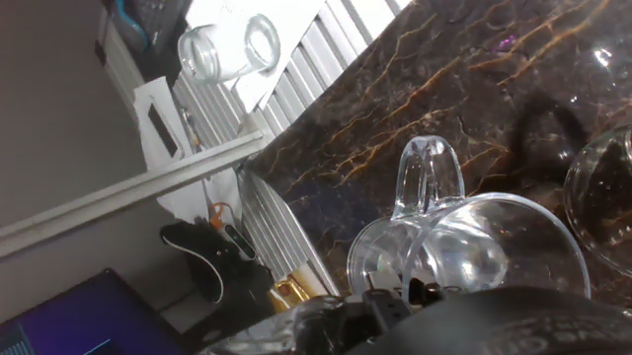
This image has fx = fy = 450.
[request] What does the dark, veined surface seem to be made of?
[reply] It looks like polished marble or a similar stone.
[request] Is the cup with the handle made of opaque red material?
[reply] No, the cup with the handle is clear and see-through.
[request] Calculate the distance from the point at (565, 69) to the point at (379, 110). Answer in m. Return JSON.
[reply] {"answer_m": 0.173}
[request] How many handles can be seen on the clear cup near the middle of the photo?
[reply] There is one handle visible on it.
[request] Between the point at (223, 39) and the short cup at (605, 197), which is nearer the lens? Return JSON.
[reply] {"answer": "short cup at (605, 197)"}
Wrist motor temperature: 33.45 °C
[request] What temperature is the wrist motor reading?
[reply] 33.45 °C
